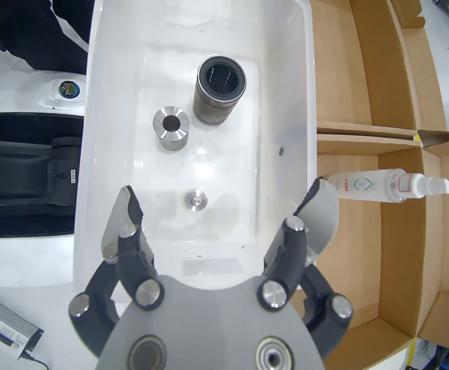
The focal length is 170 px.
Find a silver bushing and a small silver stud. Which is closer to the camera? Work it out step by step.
Silver bushing: pixel (171, 127), depth ≈ 18.4 cm
Small silver stud: pixel (196, 200), depth ≈ 22.7 cm
Compare the depths: 18.4 < 22.7
Closer to the camera: silver bushing
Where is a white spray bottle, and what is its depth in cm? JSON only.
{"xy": [379, 185], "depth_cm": 18.2}
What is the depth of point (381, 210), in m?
0.283
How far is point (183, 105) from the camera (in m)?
0.228
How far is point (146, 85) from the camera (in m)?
0.219
